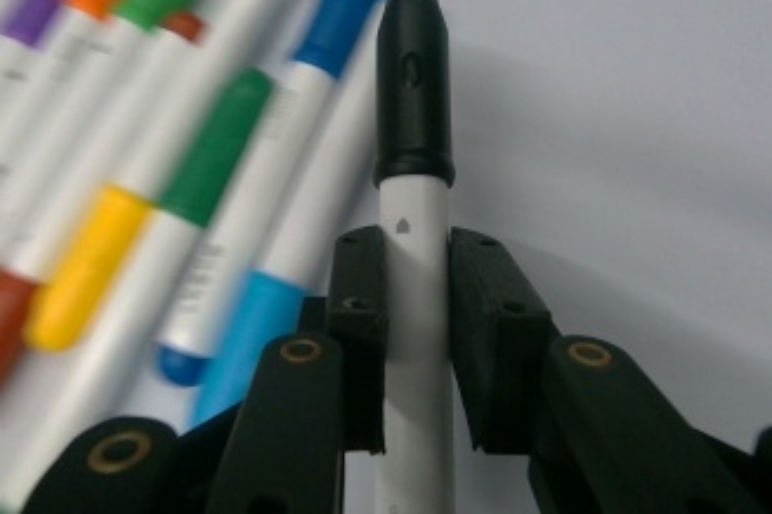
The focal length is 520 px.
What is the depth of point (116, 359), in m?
0.134
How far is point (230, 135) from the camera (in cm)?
14.1
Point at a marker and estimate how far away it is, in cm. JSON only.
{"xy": [225, 251], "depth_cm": 13.2}
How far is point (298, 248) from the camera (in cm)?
13.0
